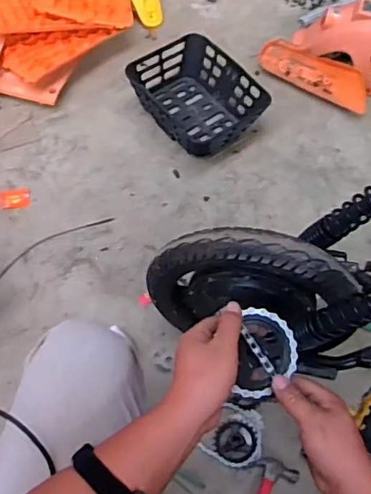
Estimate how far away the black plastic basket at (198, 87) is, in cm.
138.3
